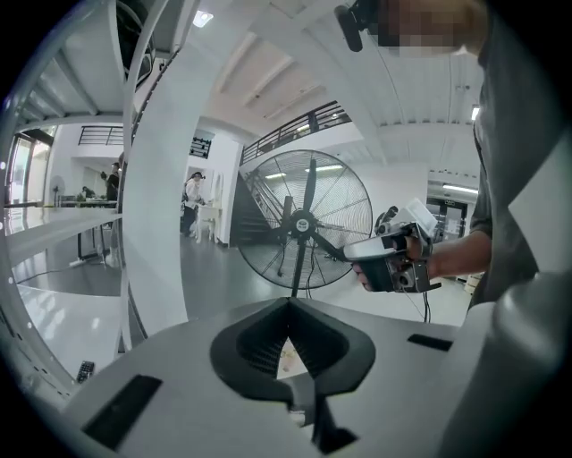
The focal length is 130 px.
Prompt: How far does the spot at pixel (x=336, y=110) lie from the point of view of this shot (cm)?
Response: 236

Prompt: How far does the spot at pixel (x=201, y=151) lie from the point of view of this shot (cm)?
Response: 454

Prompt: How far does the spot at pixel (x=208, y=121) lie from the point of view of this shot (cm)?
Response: 405

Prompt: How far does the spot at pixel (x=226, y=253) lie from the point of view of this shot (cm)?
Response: 245

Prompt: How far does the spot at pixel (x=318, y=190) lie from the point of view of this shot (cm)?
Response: 68

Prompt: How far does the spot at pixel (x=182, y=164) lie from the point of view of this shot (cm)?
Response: 40

